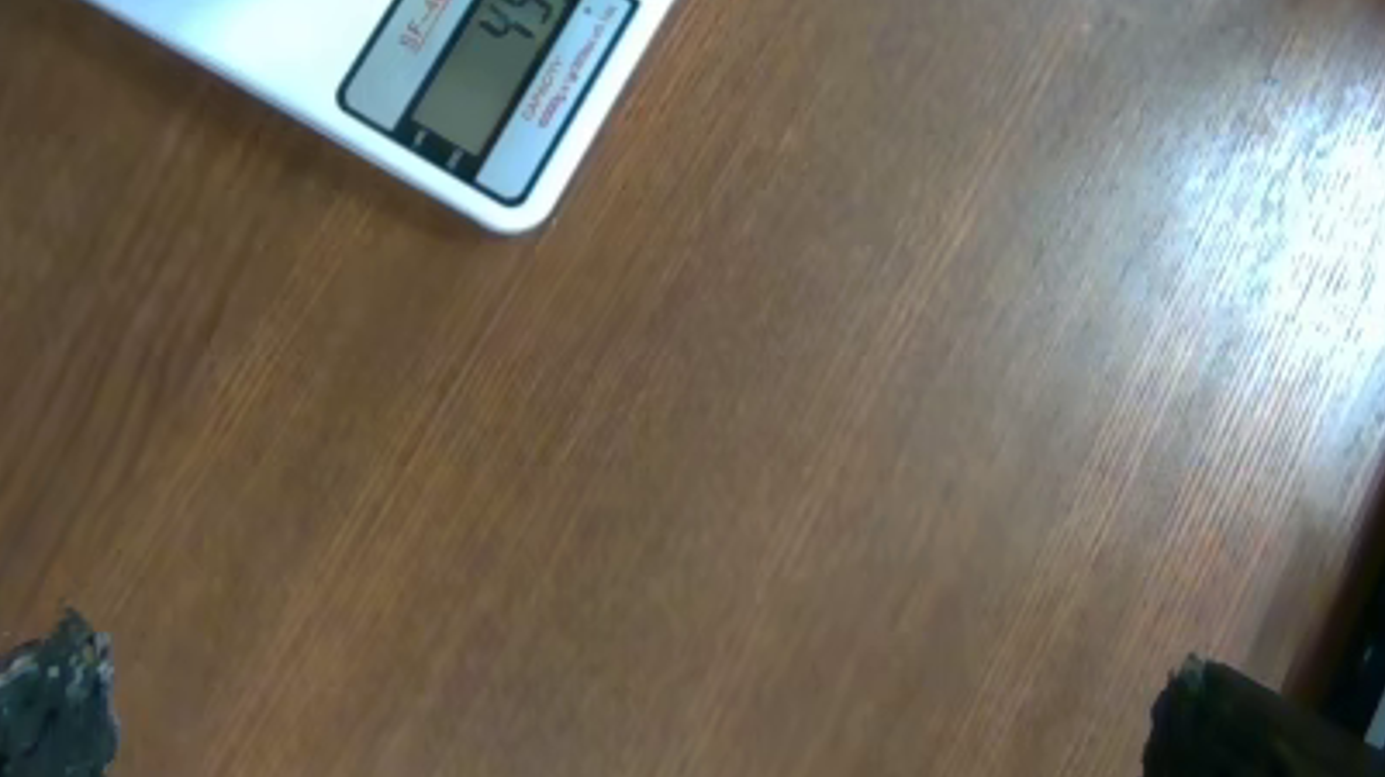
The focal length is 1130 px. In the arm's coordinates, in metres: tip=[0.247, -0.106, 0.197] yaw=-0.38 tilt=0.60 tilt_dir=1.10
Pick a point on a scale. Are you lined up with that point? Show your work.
Scale: at (443, 36)
Going straight down, the gripper lands at: (596, 553)
Offset right in the picture ≈ -0.043 m
Offset up in the picture ≈ 0.136 m
Picture right, in the arm's axes = (cos(yaw), sin(yaw)) = (cos(-0.38), sin(-0.38)) = (0.929, -0.371)
Picture up, in the arm's axes = (-sin(yaw), cos(yaw)) = (0.371, 0.929)
Move = offset right × picture right + offset up × picture up = -0.043 × (0.929, -0.371) + 0.136 × (0.371, 0.929) = (0.011, 0.142) m
New position = tip + move = (0.247, -0.106) + (0.011, 0.142) = (0.258, 0.036) m
Length of the move = √(0.011² + 0.142²) = 0.142 m
Lined up (within 0.02 m)? 0.142 ≥ 0.02, so no
